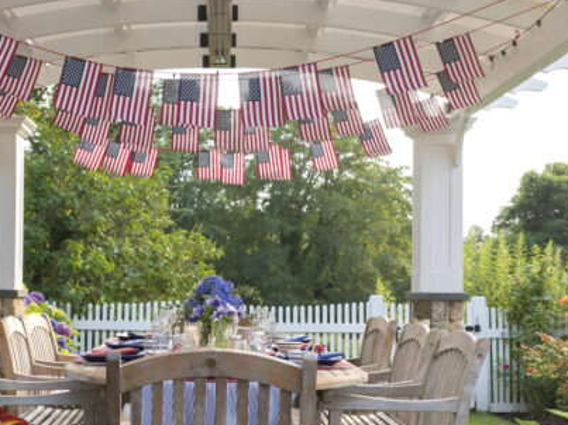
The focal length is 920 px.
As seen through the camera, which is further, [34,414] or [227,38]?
[227,38]

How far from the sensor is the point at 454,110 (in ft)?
22.5

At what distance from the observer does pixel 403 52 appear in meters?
5.65

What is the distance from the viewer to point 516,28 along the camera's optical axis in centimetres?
619

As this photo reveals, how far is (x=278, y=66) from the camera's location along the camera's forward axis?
7284mm

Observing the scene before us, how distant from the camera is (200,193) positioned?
21605 millimetres

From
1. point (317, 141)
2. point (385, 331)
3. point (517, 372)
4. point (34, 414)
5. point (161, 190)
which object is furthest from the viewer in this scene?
point (161, 190)

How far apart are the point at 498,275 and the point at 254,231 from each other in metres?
12.2

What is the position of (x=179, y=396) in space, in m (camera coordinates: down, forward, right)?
(0.56, 2.80, -0.32)

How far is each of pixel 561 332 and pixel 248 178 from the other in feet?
44.9

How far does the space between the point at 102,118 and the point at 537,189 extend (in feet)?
90.8

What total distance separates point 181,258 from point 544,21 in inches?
276

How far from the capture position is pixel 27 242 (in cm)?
1139

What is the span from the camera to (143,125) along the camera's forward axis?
21.8 ft

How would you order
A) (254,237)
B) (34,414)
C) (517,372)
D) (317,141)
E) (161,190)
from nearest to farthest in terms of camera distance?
(34,414) < (317,141) < (517,372) < (161,190) < (254,237)

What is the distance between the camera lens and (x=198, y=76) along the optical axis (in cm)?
658

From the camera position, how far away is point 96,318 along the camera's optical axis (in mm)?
9830

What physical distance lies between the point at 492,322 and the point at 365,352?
369cm

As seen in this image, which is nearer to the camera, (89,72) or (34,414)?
(34,414)

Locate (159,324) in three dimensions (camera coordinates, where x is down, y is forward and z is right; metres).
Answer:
(0.64, 5.18, -0.71)

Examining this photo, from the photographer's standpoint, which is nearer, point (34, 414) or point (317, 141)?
point (34, 414)

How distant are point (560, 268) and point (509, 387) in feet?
4.73

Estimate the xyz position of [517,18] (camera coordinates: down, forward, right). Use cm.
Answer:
(-121, 603, 145)
